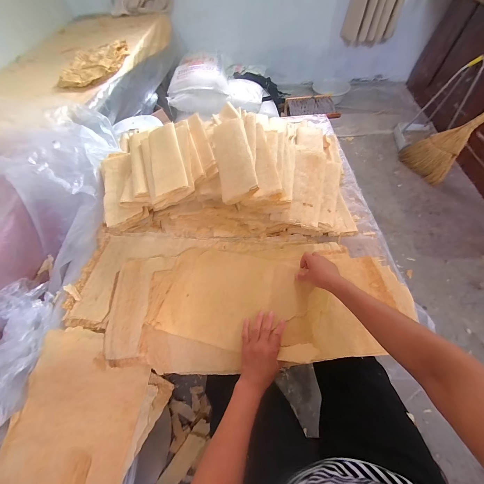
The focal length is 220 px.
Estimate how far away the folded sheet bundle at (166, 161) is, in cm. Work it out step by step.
Endpoints: (155, 129), (173, 202)
Physical span ≈ 22.2 cm
Span in pixels = √((173 - 155)² + (202 - 129)²) = 75 px
Depth = focal length · physical span / span in pixels = 220 · 22.2 / 75 = 65.1 cm
